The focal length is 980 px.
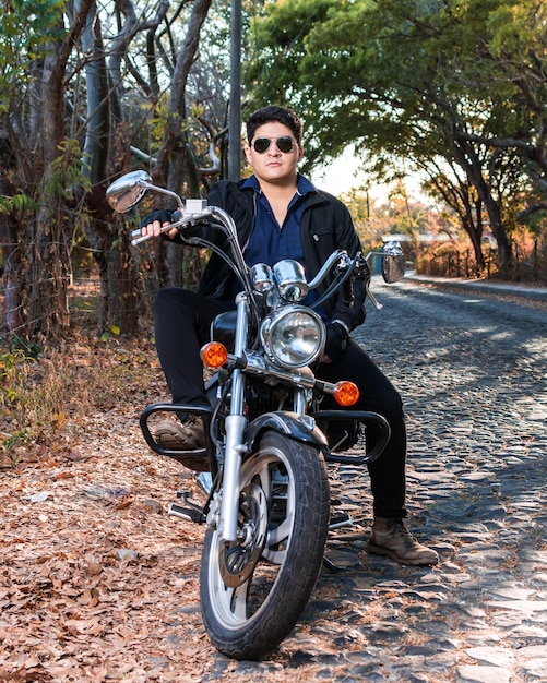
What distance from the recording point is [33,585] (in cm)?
379

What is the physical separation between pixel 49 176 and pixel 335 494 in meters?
5.88

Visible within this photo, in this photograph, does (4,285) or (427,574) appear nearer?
(427,574)

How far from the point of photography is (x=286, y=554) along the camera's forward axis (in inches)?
114

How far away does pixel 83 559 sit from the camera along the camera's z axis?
413 centimetres

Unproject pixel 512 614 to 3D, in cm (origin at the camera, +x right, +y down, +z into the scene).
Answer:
(85, 97, 349)

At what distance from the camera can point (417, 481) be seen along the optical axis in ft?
18.6

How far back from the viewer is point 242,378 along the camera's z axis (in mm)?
3260

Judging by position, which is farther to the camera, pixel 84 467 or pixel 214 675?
pixel 84 467

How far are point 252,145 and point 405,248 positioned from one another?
55.8 meters

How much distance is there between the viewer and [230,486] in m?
3.10

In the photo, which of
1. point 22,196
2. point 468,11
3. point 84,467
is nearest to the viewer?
point 84,467

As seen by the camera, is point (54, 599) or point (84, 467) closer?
point (54, 599)

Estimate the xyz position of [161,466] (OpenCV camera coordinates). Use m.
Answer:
(-0.72, 0.80, 6.30)

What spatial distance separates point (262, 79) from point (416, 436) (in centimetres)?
2674

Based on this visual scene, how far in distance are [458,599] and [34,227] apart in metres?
7.89

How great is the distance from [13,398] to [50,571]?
131 inches

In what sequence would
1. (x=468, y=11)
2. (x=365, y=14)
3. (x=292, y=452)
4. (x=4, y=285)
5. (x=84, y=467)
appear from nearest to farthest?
1. (x=292, y=452)
2. (x=84, y=467)
3. (x=4, y=285)
4. (x=468, y=11)
5. (x=365, y=14)

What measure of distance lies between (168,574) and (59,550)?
21.5 inches

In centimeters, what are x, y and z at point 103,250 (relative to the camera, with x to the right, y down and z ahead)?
(-210, -112, 1212)

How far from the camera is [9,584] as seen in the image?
3.79m

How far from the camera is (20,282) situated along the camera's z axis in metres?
10.4

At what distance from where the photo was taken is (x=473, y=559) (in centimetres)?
418
